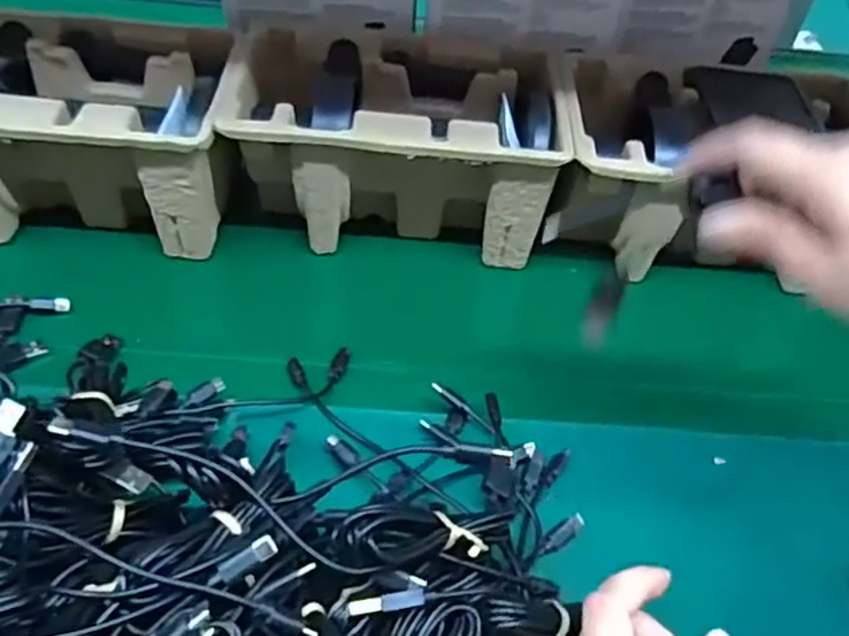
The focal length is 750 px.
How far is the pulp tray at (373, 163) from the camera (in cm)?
54.8
